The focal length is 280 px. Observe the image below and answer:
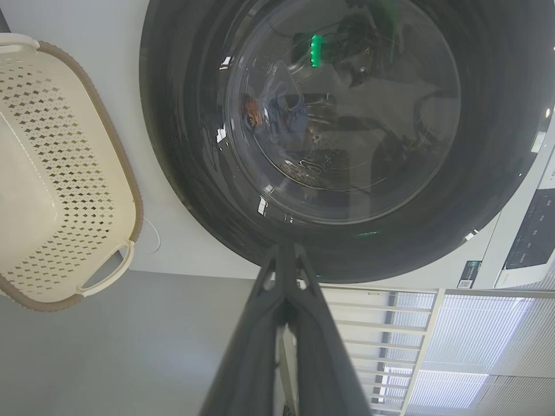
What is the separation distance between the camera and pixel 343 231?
0.404m

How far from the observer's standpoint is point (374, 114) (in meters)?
0.353

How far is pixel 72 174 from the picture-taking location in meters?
0.444

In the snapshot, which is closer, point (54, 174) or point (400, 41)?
point (400, 41)

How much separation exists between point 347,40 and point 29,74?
389 mm

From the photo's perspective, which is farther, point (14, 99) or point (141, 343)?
point (141, 343)

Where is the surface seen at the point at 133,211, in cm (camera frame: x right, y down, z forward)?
(-22.9, 0.7, 45.8)

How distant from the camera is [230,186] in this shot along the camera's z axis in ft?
1.300

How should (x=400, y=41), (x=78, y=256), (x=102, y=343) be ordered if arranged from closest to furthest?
(x=400, y=41) < (x=78, y=256) < (x=102, y=343)

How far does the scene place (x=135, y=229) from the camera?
1.487 ft

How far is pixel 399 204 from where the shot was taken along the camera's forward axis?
375 millimetres

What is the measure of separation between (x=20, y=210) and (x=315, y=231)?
427 millimetres

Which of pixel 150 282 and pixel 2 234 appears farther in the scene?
pixel 150 282

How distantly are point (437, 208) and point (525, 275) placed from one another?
0.749ft

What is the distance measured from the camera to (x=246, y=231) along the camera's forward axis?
0.414 metres

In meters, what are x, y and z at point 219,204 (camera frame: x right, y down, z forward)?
(-0.081, -0.004, 0.398)

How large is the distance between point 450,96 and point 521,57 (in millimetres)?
73

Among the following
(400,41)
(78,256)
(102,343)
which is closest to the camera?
(400,41)

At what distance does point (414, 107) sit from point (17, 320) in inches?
23.75

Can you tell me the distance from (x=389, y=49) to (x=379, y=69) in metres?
0.023

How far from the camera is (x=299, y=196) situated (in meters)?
0.423

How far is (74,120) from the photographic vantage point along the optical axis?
396 mm

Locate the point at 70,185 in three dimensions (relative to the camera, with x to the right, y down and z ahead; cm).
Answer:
(-32.4, -3.6, 45.1)
